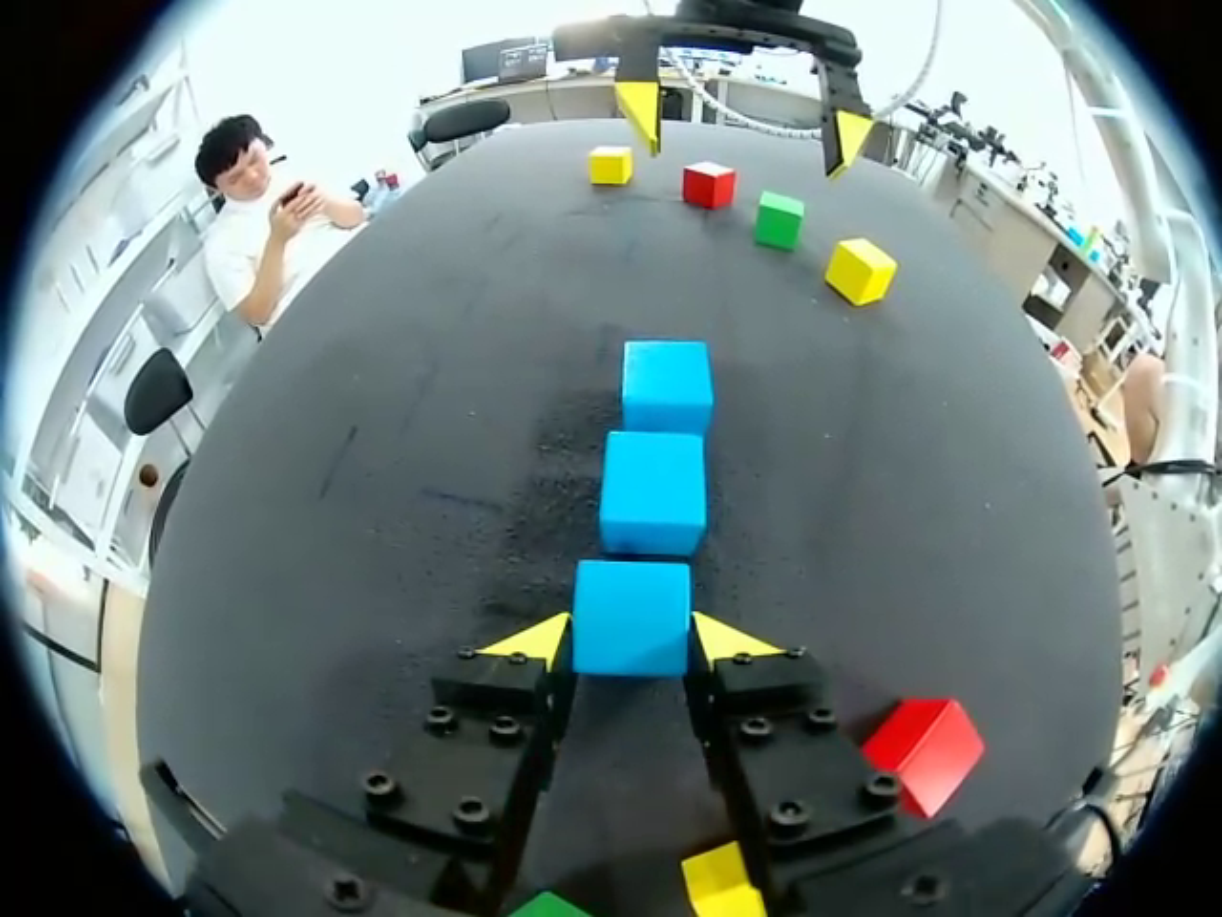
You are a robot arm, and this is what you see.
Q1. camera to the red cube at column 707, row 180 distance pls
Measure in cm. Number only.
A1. 24.2

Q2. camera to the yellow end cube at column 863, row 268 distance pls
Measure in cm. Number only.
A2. 18.3

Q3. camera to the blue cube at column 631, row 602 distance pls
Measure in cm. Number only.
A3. 9.8

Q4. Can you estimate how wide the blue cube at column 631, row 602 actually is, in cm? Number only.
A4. 2.9

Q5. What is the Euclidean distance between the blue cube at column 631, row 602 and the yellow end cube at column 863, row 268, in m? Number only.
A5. 0.219

